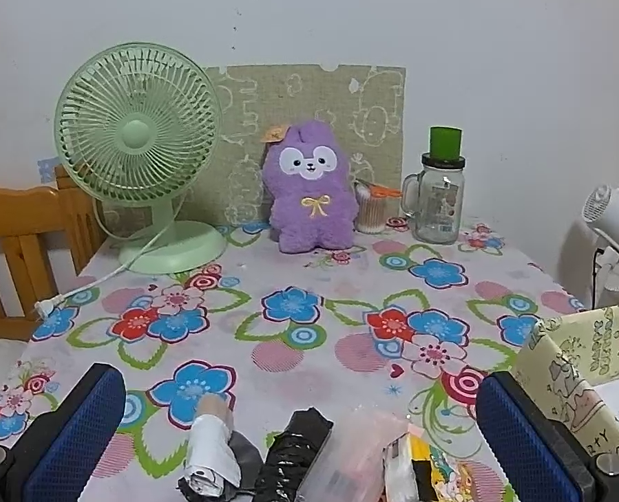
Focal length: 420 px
Find the depth of the spot at pixel (x=78, y=236). Roughly is fine. Spell it out.
Six hundred eighty-five millimetres
Find the depth of the spot at pixel (x=181, y=315). Roughly is fine. Spell it out.
Four hundred eighty-six millimetres
Find the depth of the spot at pixel (x=383, y=432). Roughly is fine. Spell it out.
Two hundred ninety millimetres
Find the depth of the spot at pixel (x=582, y=230). Roughly is fine. Spell it out.
Eight hundred eighty millimetres
